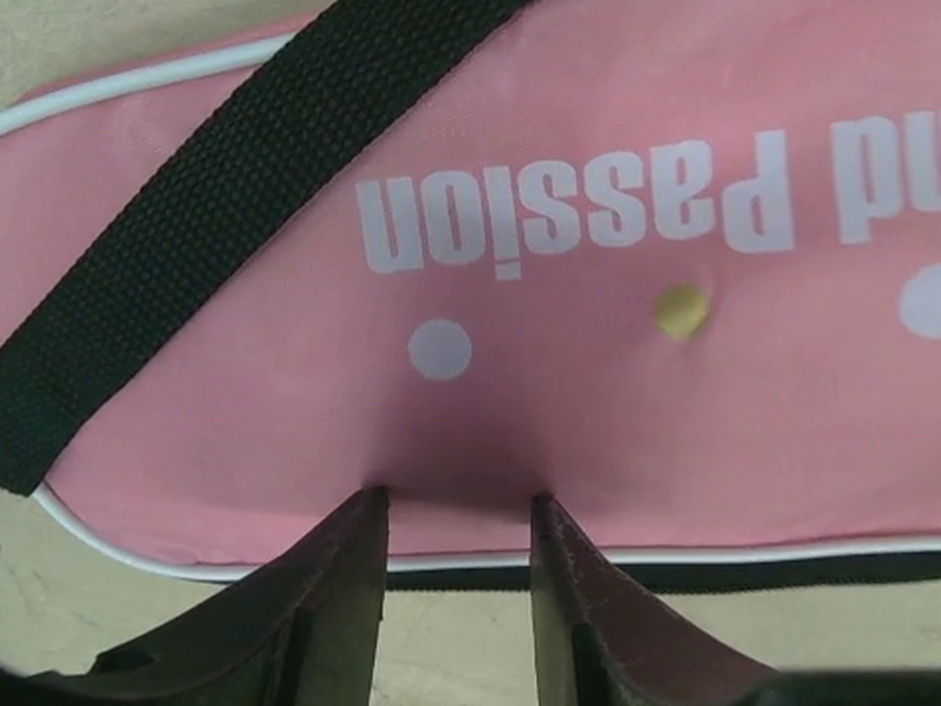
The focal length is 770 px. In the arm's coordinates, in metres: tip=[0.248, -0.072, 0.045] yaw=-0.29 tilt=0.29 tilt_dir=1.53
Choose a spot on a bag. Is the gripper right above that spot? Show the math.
Bag: pixel (721, 247)
Where the gripper would land: (463, 469)
Error right in the picture: about 0.045 m
Error up in the picture: about 0.050 m
Picture right, in the arm's axes = (cos(yaw), sin(yaw)) = (cos(-0.29), sin(-0.29)) = (0.958, -0.286)
Picture up, in the arm's axes = (-sin(yaw), cos(yaw)) = (0.286, 0.958)
Move = error right * picture right + error up * picture up = 0.045 * (0.958, -0.286) + 0.050 * (0.286, 0.958) = (0.057, 0.035) m
New position = tip + move = (0.248, -0.072) + (0.057, 0.035) = (0.305, -0.037) m
Distance to move = sqrt(0.057^2 + 0.035^2) = 0.067 m
Lined up (within 0.02 m)? 0.067 >= 0.02, so no
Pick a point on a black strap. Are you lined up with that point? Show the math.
Black strap: pixel (314, 107)
Where the gripper would land: (463, 469)
Error right in the picture: about -0.022 m
Error up in the picture: about 0.072 m
Picture right, in the arm's axes = (cos(yaw), sin(yaw)) = (cos(-0.29), sin(-0.29)) = (0.958, -0.286)
Picture up, in the arm's axes = (-sin(yaw), cos(yaw)) = (0.286, 0.958)
Move = error right * picture right + error up * picture up = -0.022 * (0.958, -0.286) + 0.072 * (0.286, 0.958) = (0.000, 0.075) m
New position = tip + move = (0.248, -0.072) + (0.000, 0.075) = (0.248, 0.003) m
Distance to move = sqrt(0.000^2 + 0.075^2) = 0.075 m
Lined up (within 0.02 m)? 0.075 >= 0.02, so no
